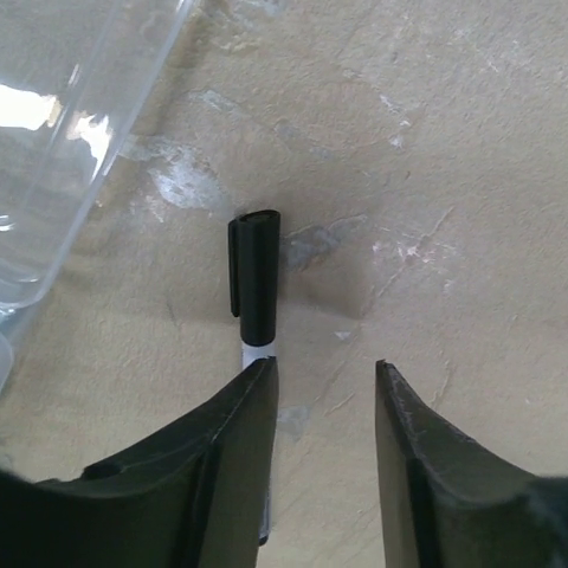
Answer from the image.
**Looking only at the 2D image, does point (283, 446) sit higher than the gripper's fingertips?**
no

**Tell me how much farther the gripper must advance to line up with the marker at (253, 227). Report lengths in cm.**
2.4 centimeters

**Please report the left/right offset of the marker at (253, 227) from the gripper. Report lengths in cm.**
left 1.8 centimeters

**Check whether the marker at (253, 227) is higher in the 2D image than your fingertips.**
yes

